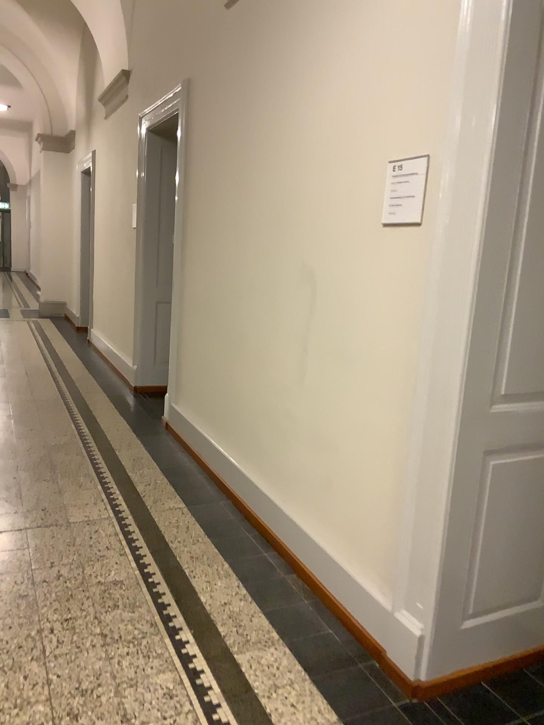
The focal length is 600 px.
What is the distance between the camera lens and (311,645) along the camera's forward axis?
7.14ft

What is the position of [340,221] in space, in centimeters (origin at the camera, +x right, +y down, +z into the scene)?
(28, -54, 241)

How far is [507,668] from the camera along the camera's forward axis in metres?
2.09

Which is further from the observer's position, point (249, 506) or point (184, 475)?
point (184, 475)

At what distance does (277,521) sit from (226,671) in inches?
35.0

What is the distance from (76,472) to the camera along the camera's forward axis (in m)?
3.65

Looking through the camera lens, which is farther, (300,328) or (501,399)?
(300,328)

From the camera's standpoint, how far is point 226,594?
2467 millimetres

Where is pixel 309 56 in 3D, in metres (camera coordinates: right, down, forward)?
(0.17, -1.30, 2.63)

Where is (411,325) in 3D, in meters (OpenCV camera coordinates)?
(0.47, -0.10, 2.03)

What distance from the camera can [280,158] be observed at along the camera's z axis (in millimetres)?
2877

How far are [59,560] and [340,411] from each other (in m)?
1.40

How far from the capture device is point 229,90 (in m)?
3.52

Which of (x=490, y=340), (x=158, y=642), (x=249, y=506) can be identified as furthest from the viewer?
(x=249, y=506)

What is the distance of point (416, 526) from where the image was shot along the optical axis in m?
1.96

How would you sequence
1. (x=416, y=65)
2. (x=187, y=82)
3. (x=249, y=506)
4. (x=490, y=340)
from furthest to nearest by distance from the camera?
(x=187, y=82)
(x=249, y=506)
(x=416, y=65)
(x=490, y=340)

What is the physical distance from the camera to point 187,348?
4250mm

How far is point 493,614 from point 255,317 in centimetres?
178

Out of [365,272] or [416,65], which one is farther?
[365,272]

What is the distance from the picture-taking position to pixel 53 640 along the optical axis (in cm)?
212

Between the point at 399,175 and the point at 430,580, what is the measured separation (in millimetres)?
1337

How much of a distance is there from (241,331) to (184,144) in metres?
1.84

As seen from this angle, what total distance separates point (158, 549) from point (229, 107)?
2.48 metres
